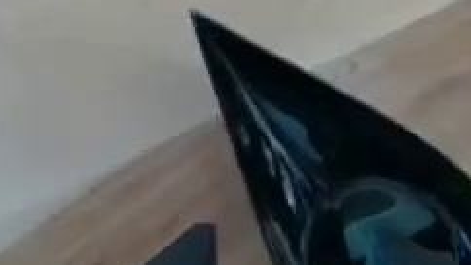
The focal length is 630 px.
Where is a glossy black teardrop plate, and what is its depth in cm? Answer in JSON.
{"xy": [343, 172], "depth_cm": 11.5}
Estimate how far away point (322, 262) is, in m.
0.113
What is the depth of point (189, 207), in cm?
13.6
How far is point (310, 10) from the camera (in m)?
0.144
